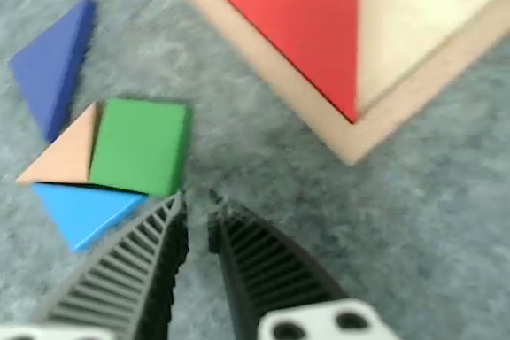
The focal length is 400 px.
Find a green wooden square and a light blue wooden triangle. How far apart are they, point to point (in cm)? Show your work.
Green wooden square: pixel (142, 138), depth ~ 15.3 cm
Light blue wooden triangle: pixel (83, 212), depth ~ 15.3 cm
Difference across the image ~ 3.6 cm
Depth difference = 15.3 - 15.3 = 0.0 cm
Straight-line distance = sqrt(difference across the image**2 + depth difference**2) = sqrt(3.6**2 + 0.0**2) = 3.6 cm
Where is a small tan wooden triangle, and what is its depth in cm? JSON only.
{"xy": [64, 161], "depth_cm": 16.2}
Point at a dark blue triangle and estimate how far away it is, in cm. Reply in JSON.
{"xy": [46, 67], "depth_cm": 17.2}
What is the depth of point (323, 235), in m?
0.140
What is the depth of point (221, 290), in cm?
14.4
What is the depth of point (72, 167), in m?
0.160
